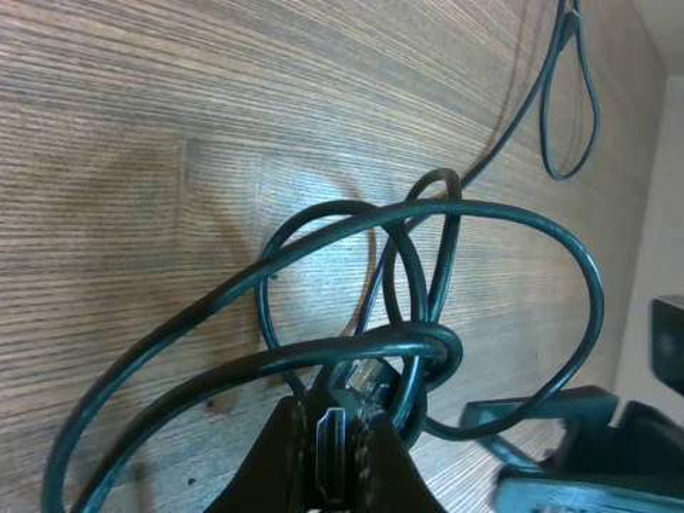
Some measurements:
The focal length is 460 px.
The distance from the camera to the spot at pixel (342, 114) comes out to 23.5 centimetres.
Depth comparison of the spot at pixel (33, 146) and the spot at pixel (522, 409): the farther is the spot at pixel (522, 409).
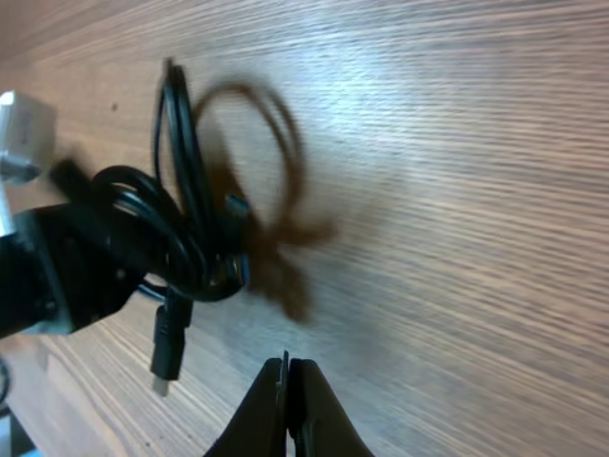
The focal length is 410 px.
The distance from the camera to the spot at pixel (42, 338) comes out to 50.2 centimetres.
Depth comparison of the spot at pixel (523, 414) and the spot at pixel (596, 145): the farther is the spot at pixel (523, 414).
